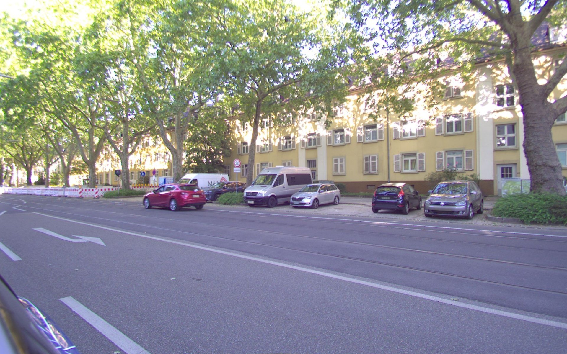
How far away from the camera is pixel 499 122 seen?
21888 millimetres

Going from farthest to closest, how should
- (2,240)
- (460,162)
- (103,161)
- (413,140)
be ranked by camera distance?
1. (103,161)
2. (413,140)
3. (460,162)
4. (2,240)

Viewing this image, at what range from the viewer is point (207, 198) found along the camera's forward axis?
15.3m

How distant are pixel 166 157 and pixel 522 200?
4810cm

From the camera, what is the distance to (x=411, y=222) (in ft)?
34.8

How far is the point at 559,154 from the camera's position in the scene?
11455 mm

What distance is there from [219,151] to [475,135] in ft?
88.9

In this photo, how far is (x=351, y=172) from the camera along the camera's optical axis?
29.3 meters

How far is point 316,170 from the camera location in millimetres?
31795

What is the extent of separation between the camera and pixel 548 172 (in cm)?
1142

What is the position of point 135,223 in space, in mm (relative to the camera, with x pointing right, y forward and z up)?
(-5377, 10997, -1709)

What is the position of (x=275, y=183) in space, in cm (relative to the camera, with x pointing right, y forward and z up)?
(-19, 1860, -43)

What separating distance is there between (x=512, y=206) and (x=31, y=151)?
266 feet

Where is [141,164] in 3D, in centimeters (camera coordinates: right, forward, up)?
(-2568, 5504, 205)

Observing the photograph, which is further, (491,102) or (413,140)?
(413,140)

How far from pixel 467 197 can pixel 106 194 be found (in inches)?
1386

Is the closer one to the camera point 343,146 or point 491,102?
point 491,102

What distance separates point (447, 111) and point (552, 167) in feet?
46.1

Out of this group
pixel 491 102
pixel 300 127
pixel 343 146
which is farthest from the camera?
pixel 300 127

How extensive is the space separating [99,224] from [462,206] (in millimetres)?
13946

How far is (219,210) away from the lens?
1703cm

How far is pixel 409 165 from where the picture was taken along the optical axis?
85.6 feet
